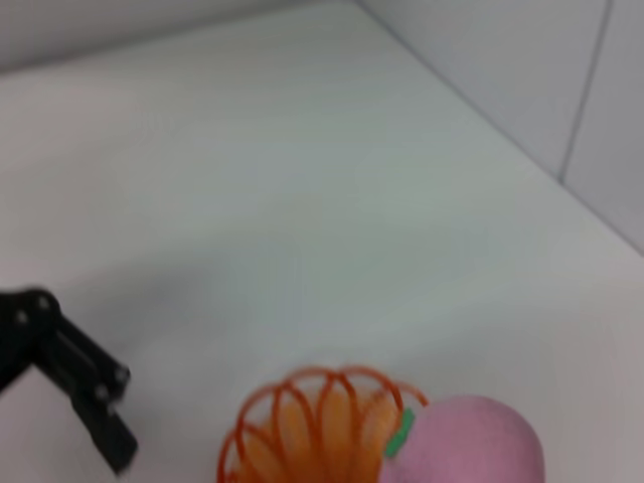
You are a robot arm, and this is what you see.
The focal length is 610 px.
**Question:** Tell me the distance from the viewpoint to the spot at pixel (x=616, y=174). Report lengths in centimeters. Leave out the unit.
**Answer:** 44.7

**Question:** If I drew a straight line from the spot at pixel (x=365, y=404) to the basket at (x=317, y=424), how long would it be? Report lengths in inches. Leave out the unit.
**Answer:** 1.2

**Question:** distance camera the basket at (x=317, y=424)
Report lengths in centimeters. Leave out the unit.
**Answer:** 34.5

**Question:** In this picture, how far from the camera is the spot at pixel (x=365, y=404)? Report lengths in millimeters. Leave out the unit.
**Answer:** 352

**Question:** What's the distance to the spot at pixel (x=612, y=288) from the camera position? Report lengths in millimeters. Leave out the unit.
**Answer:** 413

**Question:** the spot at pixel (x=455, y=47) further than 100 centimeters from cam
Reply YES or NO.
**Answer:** NO

